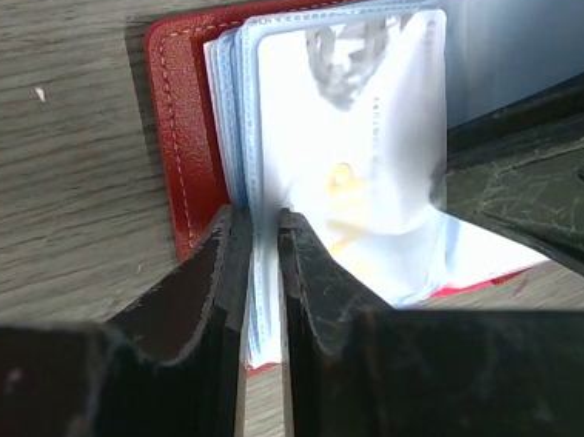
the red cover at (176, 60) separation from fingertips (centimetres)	5
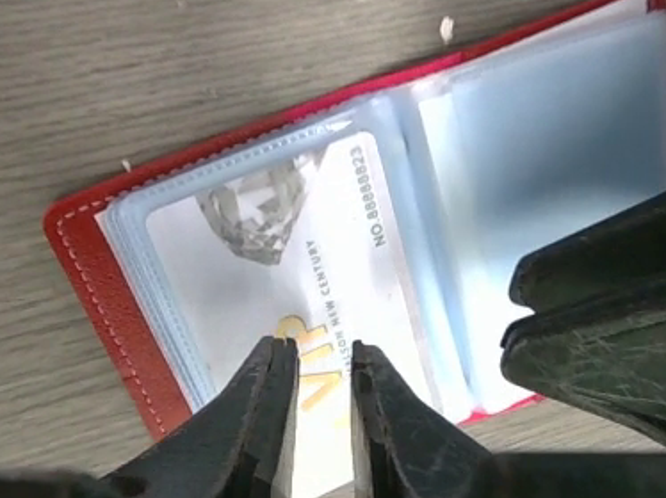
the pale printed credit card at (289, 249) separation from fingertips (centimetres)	3
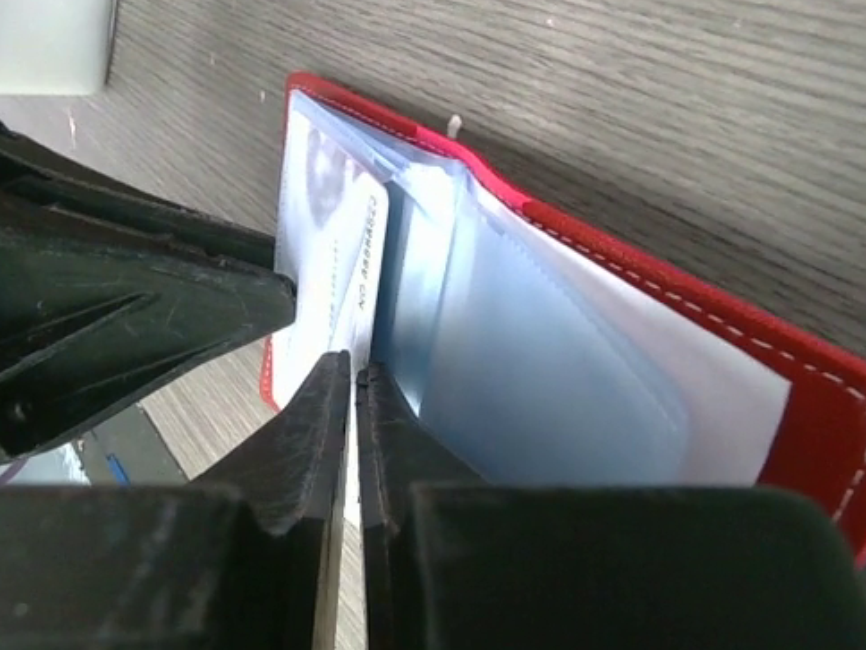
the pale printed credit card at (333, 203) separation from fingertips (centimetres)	4
